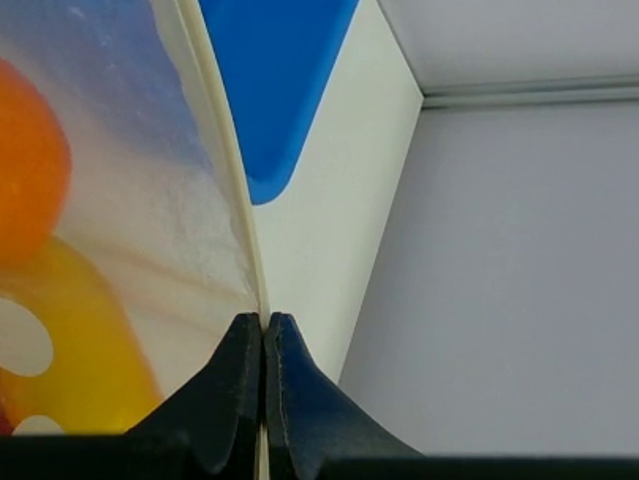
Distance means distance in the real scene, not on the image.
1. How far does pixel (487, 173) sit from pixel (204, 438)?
Just about 0.880 meters.
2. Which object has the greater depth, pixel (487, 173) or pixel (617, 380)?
Pixel (487, 173), I'd say.
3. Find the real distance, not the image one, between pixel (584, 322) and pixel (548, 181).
Close to 0.205 meters.
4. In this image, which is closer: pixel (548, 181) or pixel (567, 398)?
Pixel (567, 398) is nearer the lens.
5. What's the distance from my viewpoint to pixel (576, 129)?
That's 0.884 meters.
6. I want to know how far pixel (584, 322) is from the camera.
0.760 meters from the camera.
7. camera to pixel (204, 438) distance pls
The camera is 0.076 meters from pixel (204, 438).
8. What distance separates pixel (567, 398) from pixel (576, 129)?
About 0.373 meters.
